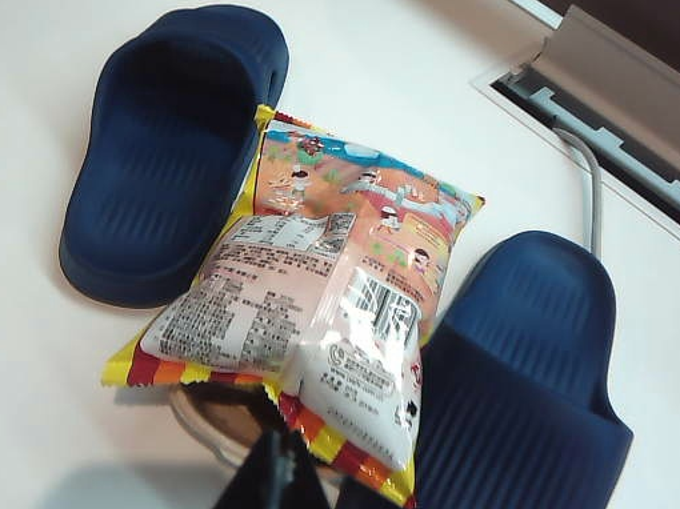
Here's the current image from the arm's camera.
Estimate the distance from the fingertips to the box near column 200, row 420.
1. 71.8 cm
2. 36.9 cm
3. 18.9 cm
Answer:
3. 18.9 cm
What's the spacing between the jaw tips and the bag near column 314, row 304?
1. 15.9 cm
2. 53.9 cm
3. 29.3 cm
Answer:
1. 15.9 cm
